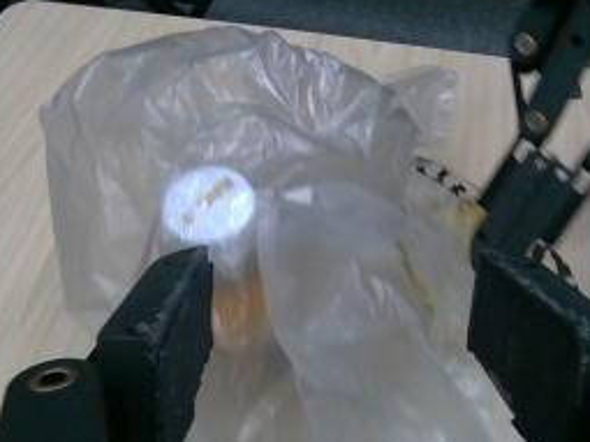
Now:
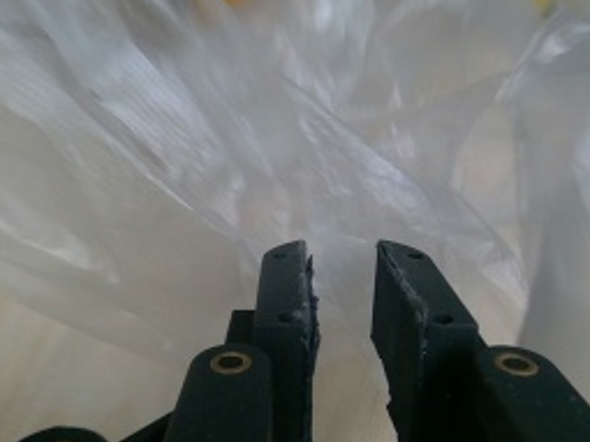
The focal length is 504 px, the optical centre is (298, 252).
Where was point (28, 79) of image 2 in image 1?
out of view
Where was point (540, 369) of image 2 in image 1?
on the gripper
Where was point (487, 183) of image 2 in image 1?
out of view
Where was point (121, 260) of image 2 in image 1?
out of view
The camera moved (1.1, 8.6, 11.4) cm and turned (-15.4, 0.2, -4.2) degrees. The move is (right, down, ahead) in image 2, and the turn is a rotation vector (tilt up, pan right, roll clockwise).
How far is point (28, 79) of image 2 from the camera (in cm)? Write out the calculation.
In image 1: out of view, so can't triangulate
Estimated depth: about 17.4 cm
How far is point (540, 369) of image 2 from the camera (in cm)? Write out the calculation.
In image 1: it moves with the camera, so can't triangulate
Estimated depth: about 7.2 cm
